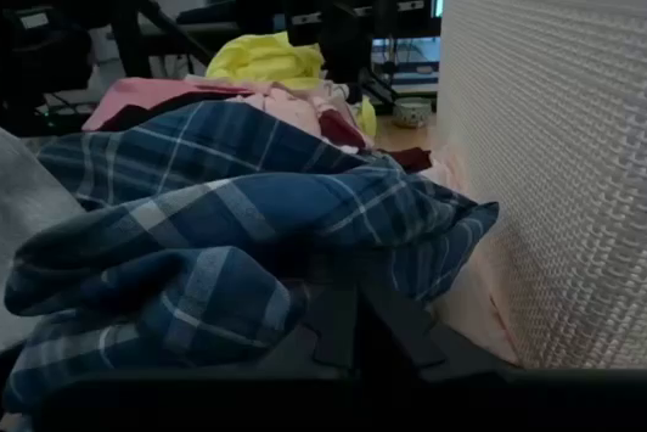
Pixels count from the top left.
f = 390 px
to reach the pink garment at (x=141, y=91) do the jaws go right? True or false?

False

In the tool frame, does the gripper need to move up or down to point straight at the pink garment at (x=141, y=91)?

It's up.

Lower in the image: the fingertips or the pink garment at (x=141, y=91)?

In the image, the fingertips appear lower than the pink garment at (x=141, y=91).

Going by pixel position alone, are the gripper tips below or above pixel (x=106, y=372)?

In the image, the gripper tips are above pixel (x=106, y=372).

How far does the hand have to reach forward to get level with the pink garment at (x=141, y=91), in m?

Around 0.307 meters to go.

